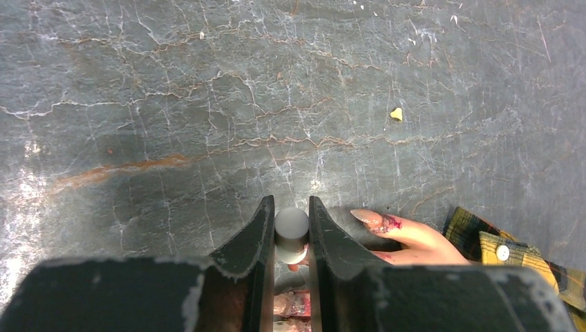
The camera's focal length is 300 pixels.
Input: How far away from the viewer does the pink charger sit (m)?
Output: This image doesn't seem to have a pink charger in it.
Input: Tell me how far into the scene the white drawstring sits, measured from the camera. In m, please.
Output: I can't find the white drawstring in this picture.
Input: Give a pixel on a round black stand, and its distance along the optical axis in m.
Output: I can't answer that: there isn't a round black stand in the photo.
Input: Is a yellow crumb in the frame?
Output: yes
